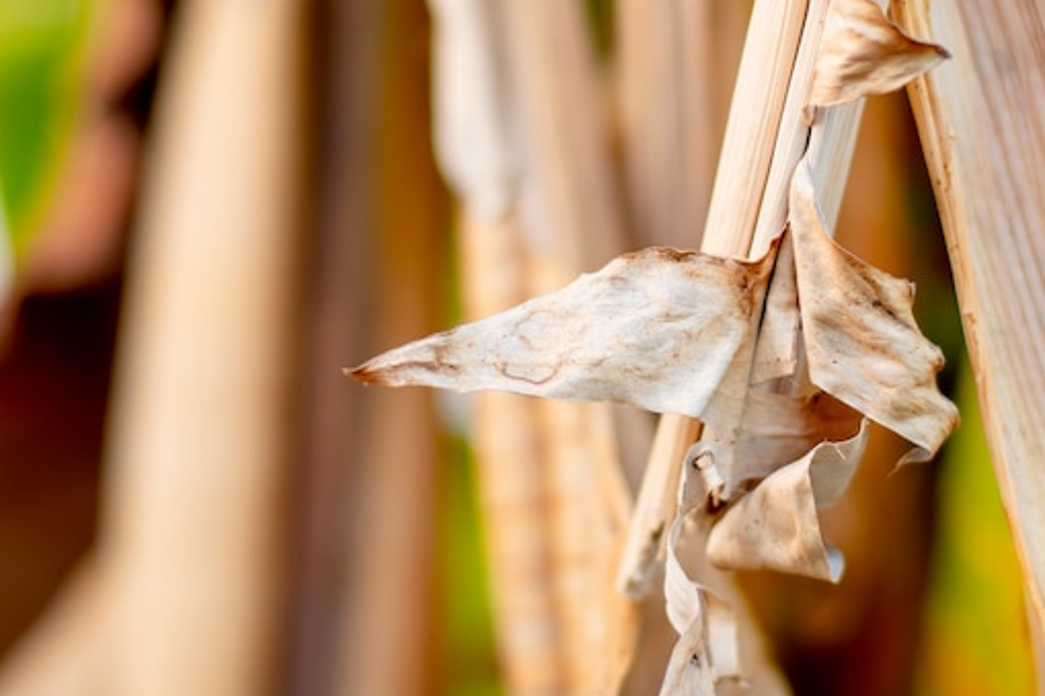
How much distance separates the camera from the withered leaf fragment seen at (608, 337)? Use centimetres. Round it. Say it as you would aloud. forty-seven centimetres
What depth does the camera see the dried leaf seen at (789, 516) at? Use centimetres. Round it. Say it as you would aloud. forty-eight centimetres
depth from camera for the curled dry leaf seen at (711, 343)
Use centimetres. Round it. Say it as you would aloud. forty-eight centimetres
